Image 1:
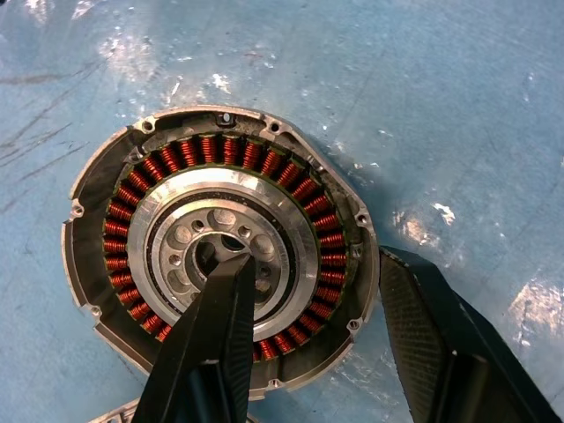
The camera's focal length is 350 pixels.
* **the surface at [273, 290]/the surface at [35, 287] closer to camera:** surface at [273, 290]
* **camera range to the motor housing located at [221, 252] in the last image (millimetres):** 112
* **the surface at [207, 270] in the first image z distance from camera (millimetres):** 113
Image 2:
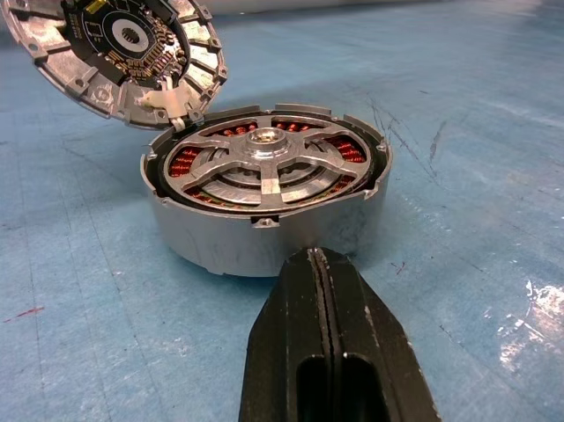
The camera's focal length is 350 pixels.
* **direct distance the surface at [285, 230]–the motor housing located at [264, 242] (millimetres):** 7
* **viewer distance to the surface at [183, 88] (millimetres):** 163
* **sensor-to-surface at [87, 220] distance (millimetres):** 155
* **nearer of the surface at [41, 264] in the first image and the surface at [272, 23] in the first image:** surface at [272, 23] in the first image
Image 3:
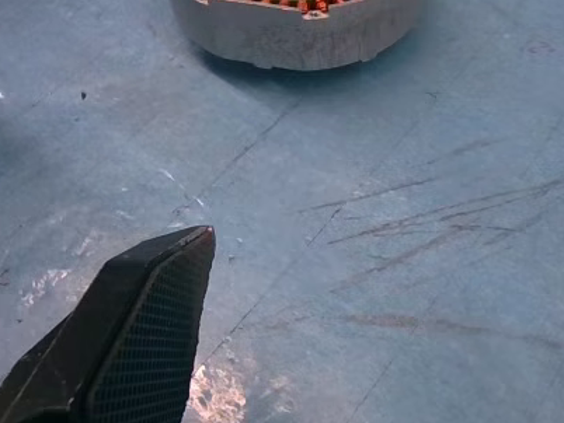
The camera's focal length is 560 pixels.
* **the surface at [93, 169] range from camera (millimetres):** 178
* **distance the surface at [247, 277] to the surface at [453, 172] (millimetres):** 71
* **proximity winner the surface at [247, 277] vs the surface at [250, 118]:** surface at [247, 277]
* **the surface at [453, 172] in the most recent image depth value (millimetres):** 169
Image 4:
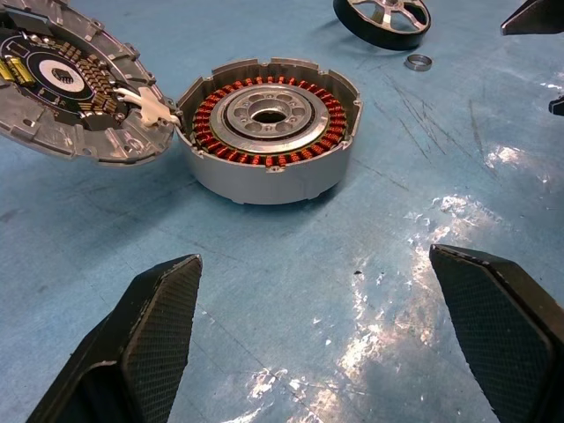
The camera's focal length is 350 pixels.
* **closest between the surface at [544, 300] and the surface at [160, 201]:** surface at [544, 300]
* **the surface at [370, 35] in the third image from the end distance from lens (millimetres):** 468
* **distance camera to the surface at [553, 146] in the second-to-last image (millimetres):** 171
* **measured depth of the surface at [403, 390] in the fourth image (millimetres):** 127
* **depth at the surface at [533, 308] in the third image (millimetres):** 145
